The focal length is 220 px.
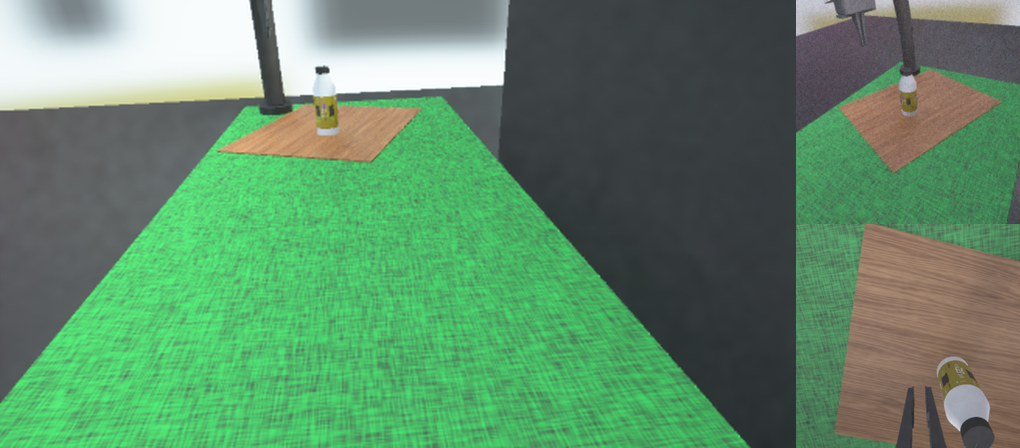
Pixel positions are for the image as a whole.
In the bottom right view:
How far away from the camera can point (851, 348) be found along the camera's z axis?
1.092ft

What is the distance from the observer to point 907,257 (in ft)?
0.958

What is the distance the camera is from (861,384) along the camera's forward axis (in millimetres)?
350

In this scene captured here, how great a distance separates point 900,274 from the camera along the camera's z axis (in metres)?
0.299

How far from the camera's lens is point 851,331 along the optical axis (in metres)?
0.325

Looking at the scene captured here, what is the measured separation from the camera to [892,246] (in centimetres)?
28.8

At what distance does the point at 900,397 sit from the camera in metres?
0.356

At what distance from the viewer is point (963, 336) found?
1.058 feet

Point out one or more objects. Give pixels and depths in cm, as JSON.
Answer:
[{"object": "bottle", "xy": [965, 402], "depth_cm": 22.7}]
